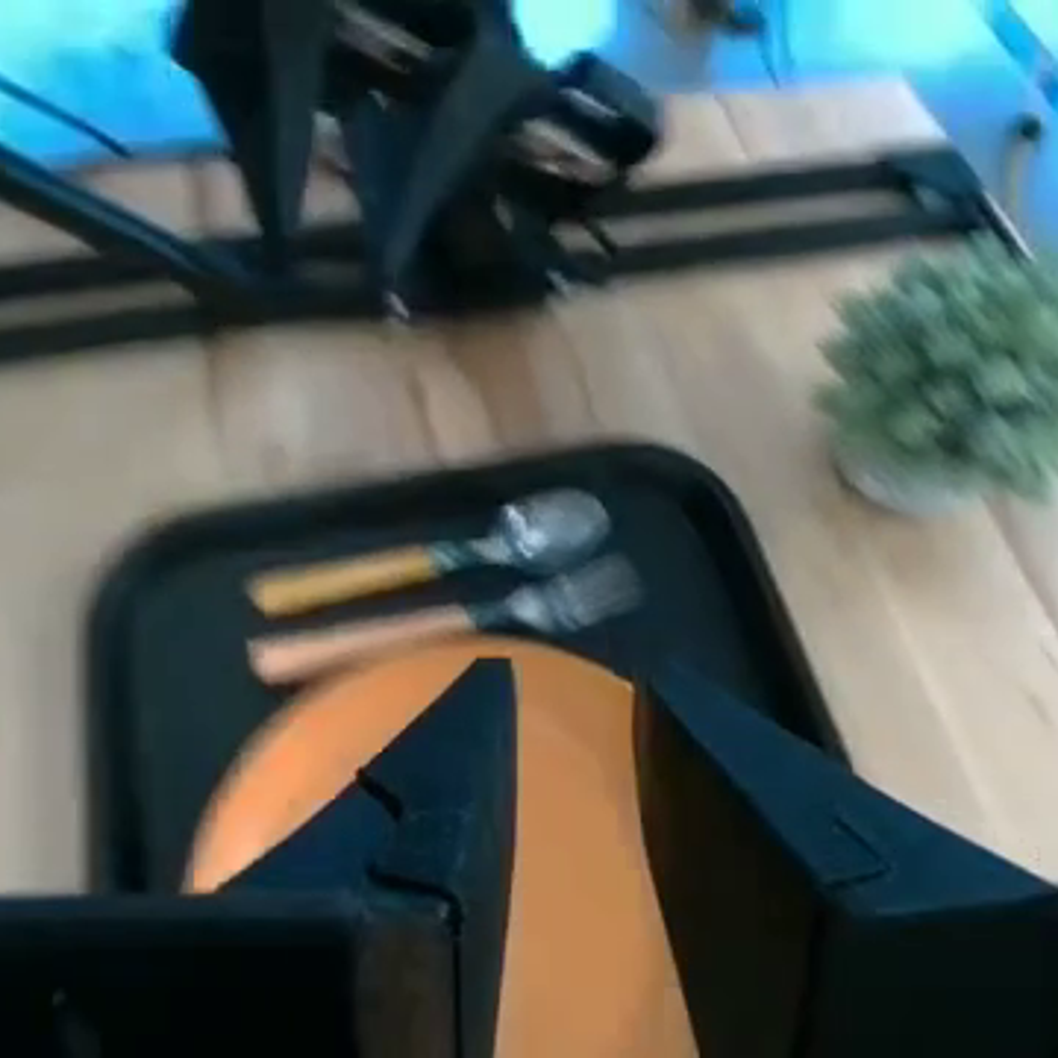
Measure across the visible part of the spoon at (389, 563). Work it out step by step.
Actual span: about 20.1 cm
Endpoints: (248, 592), (608, 520)
Span in the image = sqrt((608 - 248)^2 + (592 - 520)^2) = 367 px
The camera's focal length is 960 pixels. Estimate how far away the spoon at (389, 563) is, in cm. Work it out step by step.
Distance = focal length * actual span / span in the image = 960 * 20.1 / 367 = 52.6 cm
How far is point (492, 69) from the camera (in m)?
0.261
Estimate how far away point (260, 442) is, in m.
0.568
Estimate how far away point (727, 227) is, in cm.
67.7
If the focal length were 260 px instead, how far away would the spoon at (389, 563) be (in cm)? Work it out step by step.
Distance = focal length * actual span / span in the image = 260 * 20.1 / 367 = 14.2 cm
